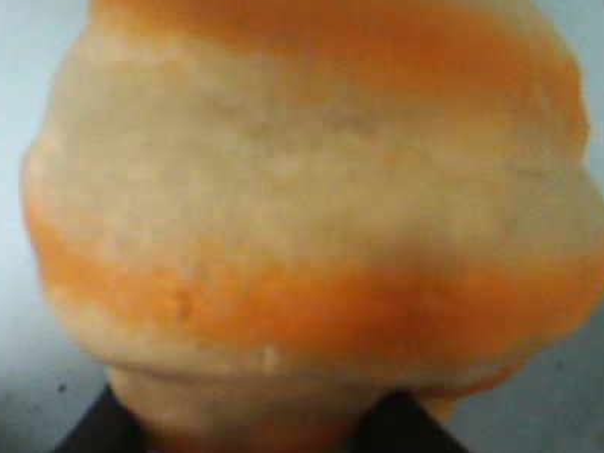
- Depth reading at the surface at <501, 394>? Reply in plain English.
- The distance from the camera to the surface at <501, 394> is 14.4 cm.
- Depth reading at the surface at <464, 104>? Reply in plain English.
- The distance from the camera to the surface at <464, 104> is 9.6 cm.
- Depth reading at the surface at <235, 319>? Reply in plain English.
- The distance from the camera to the surface at <235, 319> is 8.6 cm.
- Depth reading at the surface at <329, 148>? Reply in plain English.
- The distance from the camera to the surface at <329, 148> is 8.9 cm.
- Depth reading at the surface at <347, 205>? Reply in plain English.
- The distance from the camera to the surface at <347, 205> is 8.9 cm.
